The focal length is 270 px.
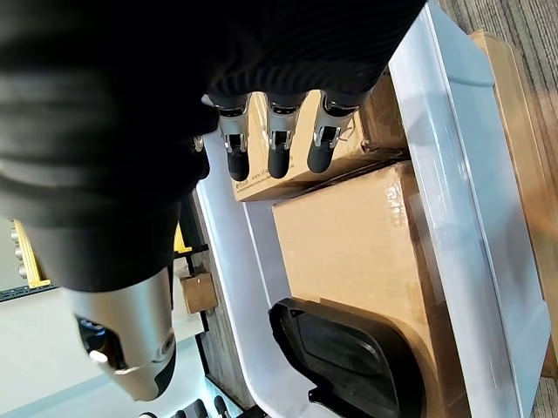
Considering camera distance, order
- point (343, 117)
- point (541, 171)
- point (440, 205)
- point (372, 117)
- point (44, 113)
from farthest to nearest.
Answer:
point (541, 171) > point (372, 117) > point (440, 205) > point (343, 117) > point (44, 113)

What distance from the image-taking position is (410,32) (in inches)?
6.51

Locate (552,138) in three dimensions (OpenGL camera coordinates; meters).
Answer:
(0.459, 0.135, -0.432)

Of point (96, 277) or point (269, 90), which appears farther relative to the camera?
point (269, 90)

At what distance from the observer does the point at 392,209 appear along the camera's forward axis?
0.27 meters

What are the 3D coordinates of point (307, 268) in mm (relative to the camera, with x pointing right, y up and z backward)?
(62, -66, -397)

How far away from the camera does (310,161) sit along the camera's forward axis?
16.6 cm

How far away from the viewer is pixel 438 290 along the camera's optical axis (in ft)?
0.89

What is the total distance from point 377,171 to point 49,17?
0.27m

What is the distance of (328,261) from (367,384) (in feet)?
0.47

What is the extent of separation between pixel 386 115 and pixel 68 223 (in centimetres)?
27.0

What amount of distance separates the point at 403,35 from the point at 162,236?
77 millimetres

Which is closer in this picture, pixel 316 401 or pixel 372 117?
pixel 372 117

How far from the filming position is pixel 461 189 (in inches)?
6.58

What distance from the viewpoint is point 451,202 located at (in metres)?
0.17

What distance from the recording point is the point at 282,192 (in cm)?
42.8

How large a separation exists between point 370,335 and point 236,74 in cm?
28.4

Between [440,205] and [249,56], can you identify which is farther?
[440,205]

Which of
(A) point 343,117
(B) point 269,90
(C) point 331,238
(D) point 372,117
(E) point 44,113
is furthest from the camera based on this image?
(C) point 331,238

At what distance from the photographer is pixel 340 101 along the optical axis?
0.11 metres

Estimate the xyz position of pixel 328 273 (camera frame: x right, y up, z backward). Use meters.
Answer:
(0.084, -0.066, -0.363)

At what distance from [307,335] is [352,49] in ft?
1.27

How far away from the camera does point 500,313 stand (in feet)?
0.57
